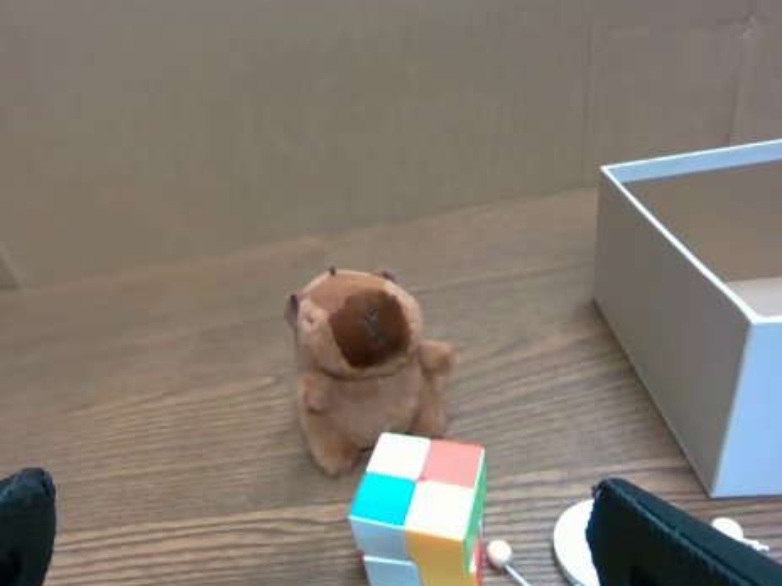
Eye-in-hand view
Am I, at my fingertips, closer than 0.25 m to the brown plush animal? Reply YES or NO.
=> YES.
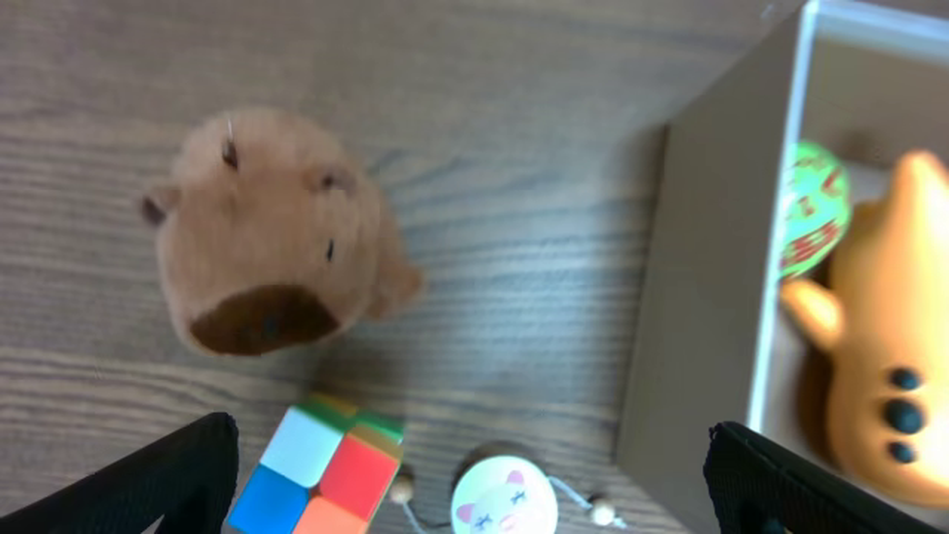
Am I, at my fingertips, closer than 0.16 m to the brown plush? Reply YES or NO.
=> YES.
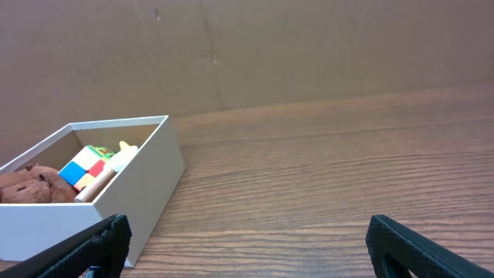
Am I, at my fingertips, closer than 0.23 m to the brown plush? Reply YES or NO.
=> NO.
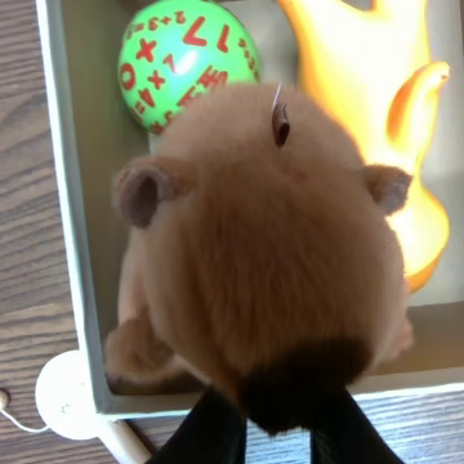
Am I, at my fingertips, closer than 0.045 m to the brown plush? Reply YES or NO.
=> YES.
